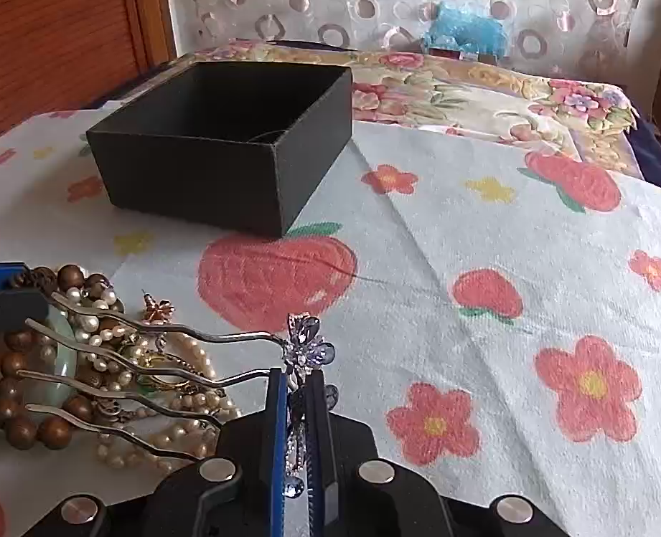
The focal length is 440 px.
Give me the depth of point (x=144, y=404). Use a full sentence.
The camera sees point (x=144, y=404) at a depth of 15.7 centimetres.

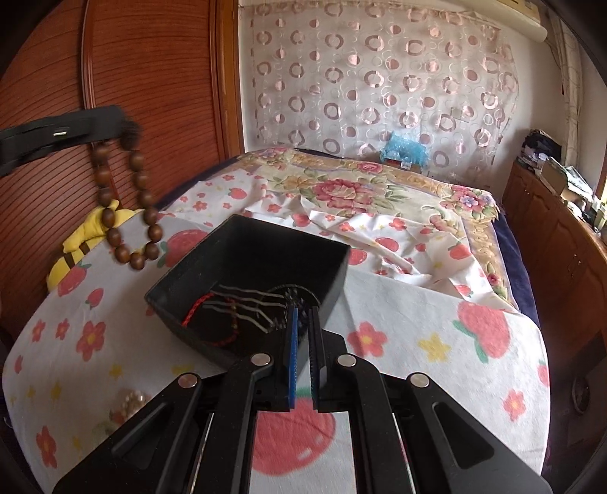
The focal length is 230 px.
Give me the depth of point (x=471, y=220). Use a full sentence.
The camera sees point (x=471, y=220) at a depth of 84.3 centimetres.

